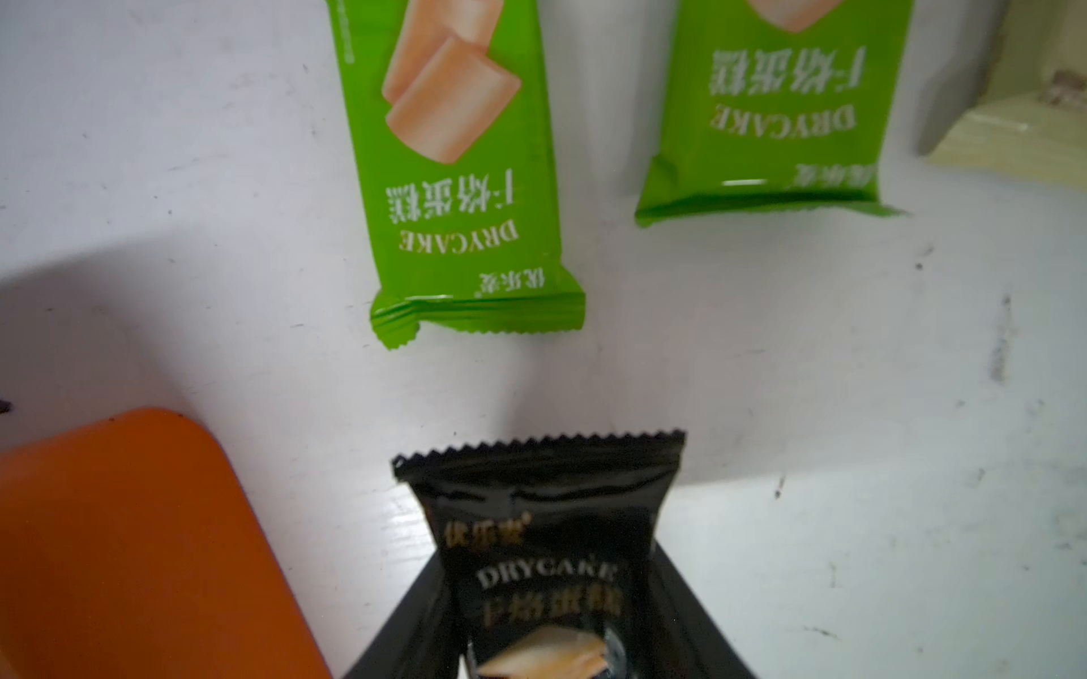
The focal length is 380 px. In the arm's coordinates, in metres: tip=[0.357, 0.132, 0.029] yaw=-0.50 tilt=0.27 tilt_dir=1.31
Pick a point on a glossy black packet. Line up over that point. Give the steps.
Glossy black packet: pixel (546, 546)
Going straight down, the gripper lands at: (545, 553)
Gap right in the image ≈ 0.001 m
Gap up in the image ≈ 0.021 m
Image right, in the arm's axes = (cos(yaw), sin(yaw)) = (cos(-0.50), sin(-0.50)) = (0.878, -0.479)
Image up, in the arm's axes = (-sin(yaw), cos(yaw)) = (0.479, 0.878)
Move = gap right × image right + gap up × image up = 0.001 × (0.878, -0.479) + 0.021 × (0.479, 0.878) = (0.011, 0.018) m
Target = tip + move = (0.357, 0.132) + (0.011, 0.018) = (0.368, 0.150) m
Length of the move = √(0.011² + 0.018²) = 0.021 m
Lined up already (within 0.02 m)? 0.021 ≥ 0.02, so no
